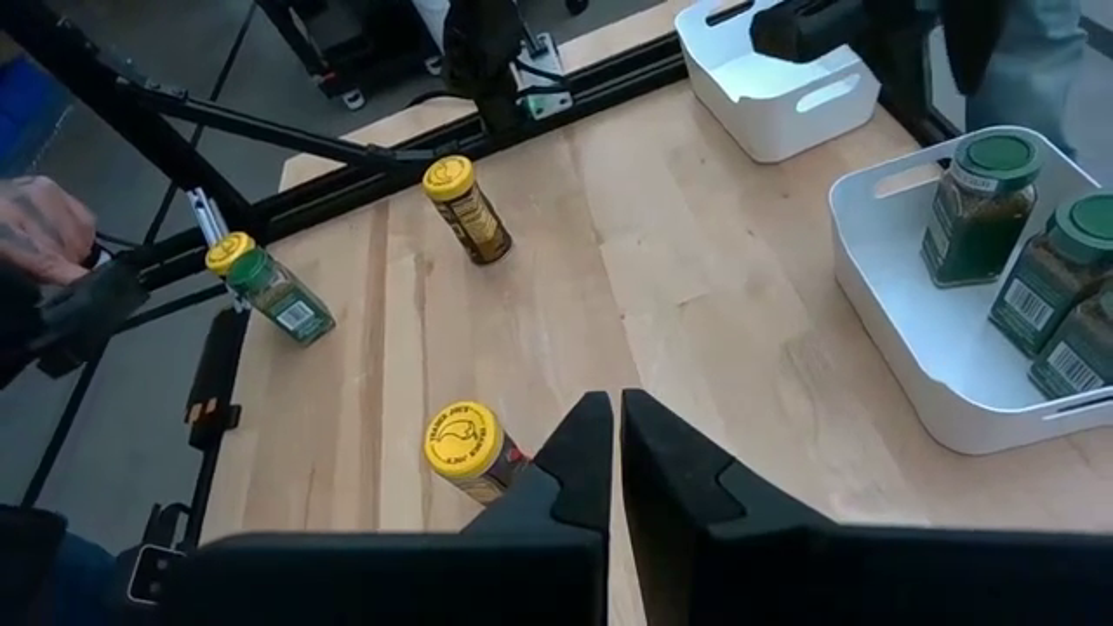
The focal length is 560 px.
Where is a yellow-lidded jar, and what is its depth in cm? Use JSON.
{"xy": [473, 452], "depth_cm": 34.2}
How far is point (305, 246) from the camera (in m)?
0.713
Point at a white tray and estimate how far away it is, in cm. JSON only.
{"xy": [960, 367], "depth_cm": 37.8}
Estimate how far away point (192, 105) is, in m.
0.587
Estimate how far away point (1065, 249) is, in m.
0.301
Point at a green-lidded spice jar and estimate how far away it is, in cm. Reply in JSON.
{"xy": [983, 206], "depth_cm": 34.6}
